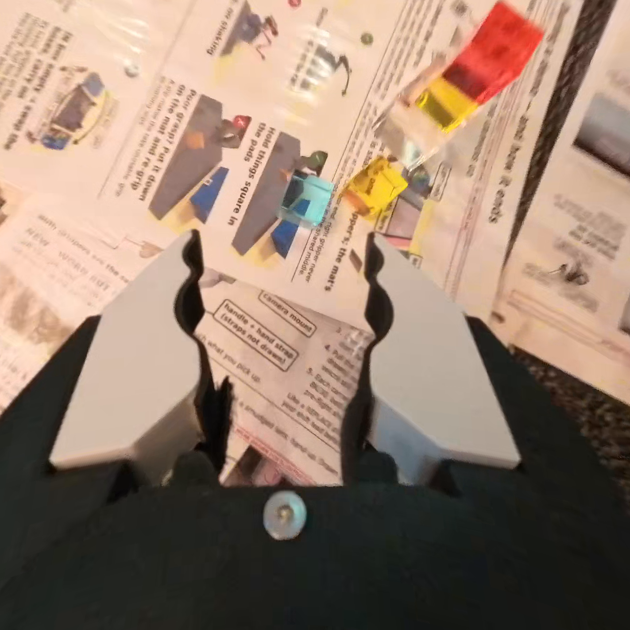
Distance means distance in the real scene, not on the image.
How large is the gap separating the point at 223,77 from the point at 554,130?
0.744 feet

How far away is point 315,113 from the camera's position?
0.692ft

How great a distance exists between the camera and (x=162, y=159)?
0.637ft

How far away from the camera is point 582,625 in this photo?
4.8cm

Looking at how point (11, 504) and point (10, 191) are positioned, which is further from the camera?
point (10, 191)

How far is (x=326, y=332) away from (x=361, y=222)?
0.072m

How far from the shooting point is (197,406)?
0.232ft

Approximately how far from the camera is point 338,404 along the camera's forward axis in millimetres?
226

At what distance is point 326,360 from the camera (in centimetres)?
22.3

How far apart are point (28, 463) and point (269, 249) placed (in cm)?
16.6

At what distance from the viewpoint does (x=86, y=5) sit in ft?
0.584

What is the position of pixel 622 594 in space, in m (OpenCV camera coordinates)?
(0.039, 0.035, 0.054)

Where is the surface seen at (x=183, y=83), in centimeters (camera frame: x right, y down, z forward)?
(-8.0, -14.0, 19.3)

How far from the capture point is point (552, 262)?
24.8 centimetres

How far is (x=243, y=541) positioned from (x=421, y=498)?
2.6cm

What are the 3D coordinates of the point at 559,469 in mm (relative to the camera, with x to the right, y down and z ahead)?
(40, 25, 66)

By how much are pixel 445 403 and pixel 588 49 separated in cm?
31.9

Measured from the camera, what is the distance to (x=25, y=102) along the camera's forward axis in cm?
17.6

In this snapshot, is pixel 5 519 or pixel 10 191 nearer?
pixel 5 519

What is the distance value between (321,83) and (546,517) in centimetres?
23.4
